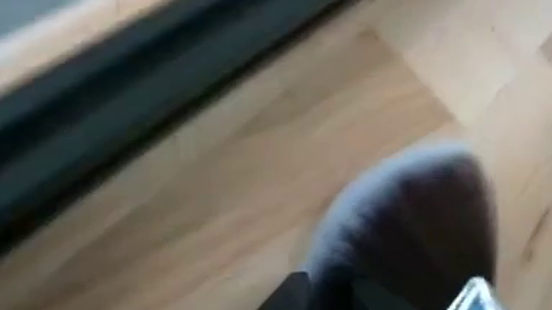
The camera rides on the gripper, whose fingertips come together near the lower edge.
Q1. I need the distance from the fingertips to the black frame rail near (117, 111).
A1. approximately 63 mm

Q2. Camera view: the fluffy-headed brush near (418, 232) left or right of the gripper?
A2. right

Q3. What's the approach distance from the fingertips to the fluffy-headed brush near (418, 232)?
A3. approximately 20 mm

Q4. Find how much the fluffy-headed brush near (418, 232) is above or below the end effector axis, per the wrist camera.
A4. up by 8 mm

